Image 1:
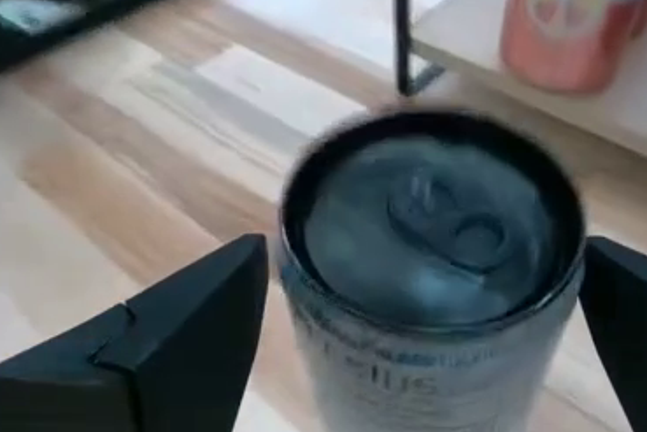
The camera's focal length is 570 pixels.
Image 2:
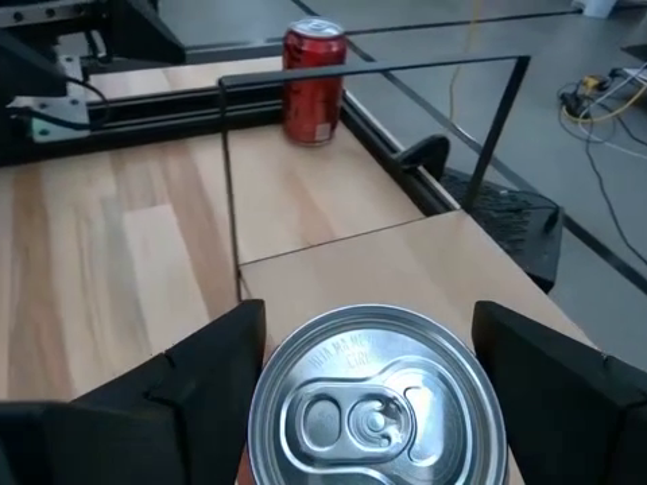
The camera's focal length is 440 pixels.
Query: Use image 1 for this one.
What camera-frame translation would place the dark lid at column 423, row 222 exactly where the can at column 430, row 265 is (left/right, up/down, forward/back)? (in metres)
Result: 0.001 to the right, 0.007 down and 0.005 back
